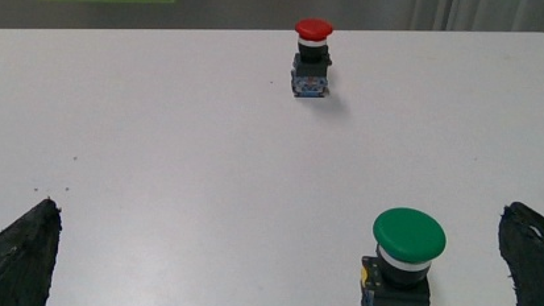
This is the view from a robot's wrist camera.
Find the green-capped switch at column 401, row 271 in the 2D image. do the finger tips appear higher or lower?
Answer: Higher
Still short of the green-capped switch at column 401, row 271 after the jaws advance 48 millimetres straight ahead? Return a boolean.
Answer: True
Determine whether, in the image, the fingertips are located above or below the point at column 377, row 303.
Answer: Above
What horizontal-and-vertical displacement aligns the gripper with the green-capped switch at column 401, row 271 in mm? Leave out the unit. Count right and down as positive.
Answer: [+76, +130]
